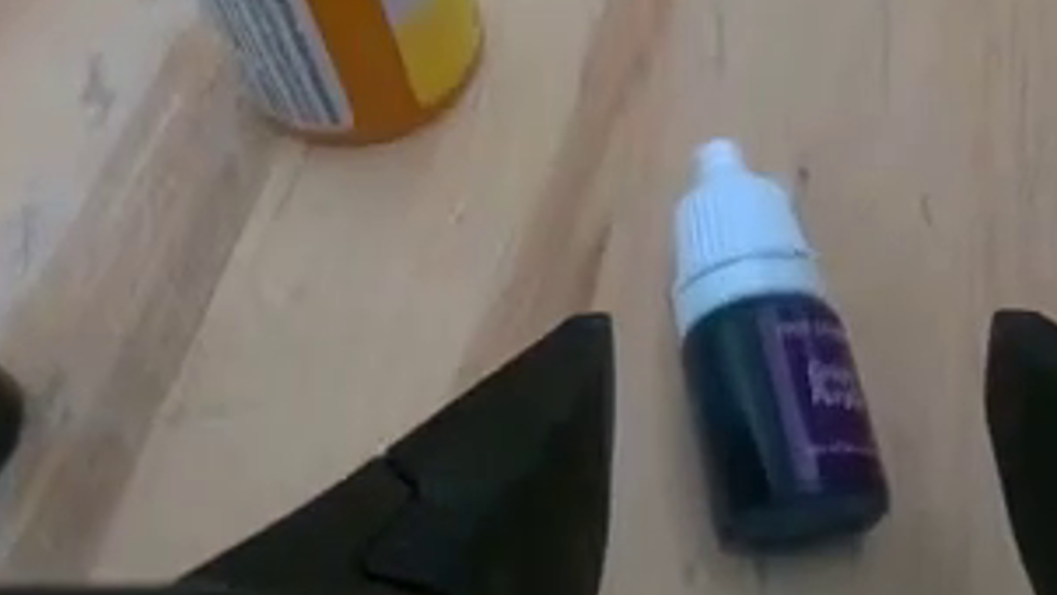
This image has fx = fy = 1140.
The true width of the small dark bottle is 0.7 inches.
